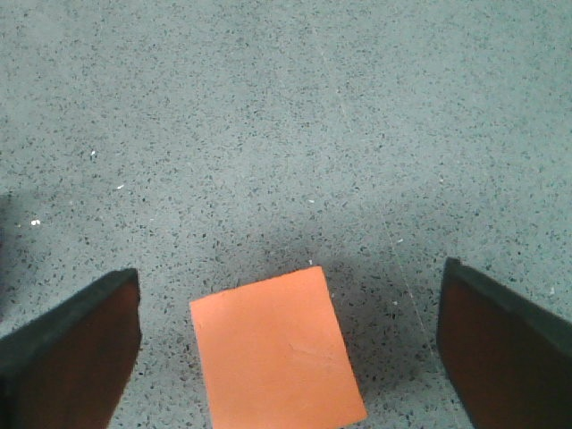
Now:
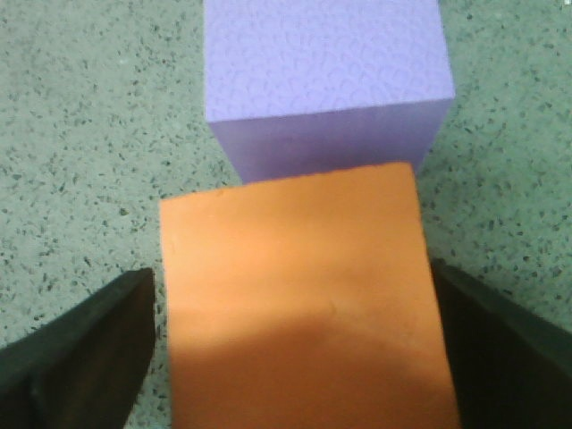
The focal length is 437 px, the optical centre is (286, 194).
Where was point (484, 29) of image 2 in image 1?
[60, 212]
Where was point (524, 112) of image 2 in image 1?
[76, 266]
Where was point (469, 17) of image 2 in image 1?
[53, 204]
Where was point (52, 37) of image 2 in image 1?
out of view
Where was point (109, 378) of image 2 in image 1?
on the gripper
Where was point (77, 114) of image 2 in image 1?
out of view
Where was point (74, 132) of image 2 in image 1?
out of view
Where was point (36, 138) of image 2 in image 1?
out of view
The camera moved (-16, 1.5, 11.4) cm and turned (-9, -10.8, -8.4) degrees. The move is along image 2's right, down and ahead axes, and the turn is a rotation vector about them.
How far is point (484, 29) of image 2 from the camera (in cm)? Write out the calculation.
In image 1: (60, 212)
Lens distortion: small
Without the rotation = (60, 212) rotated by (9, 10.8, 8.4) degrees = (159, 119)
Parallax in x = 159 − 484 = -325 px
Pixels from centre = 159 − 286 = -127 px
Depth = (focal length × move right − pixels from centre × move ahead) / parallax = (437 × (-16) − (-127) × 11.4) / (-325) = (-6992 − (-1447.8)) / (-325) = -5544.2 / (-325) = 17.1 cm
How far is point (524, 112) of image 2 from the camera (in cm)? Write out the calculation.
In image 1: (76, 266)
Lens distortion: small
Without the rotation = (76, 266) rotated by (9, 10.8, 8.4) degrees = (168, 171)
Parallax in x = 168 − 524 = -356 px
Pixels from centre = 168 − 286 = -118 px
Depth = (focal length × move right − pixels from centre × move ahead) / parallax = (437 × (-16) − (-118) × 11.4) / (-356) = (-6992 − (-1345.2)) / (-356) = -5646.8 / (-356) = 15.9 cm
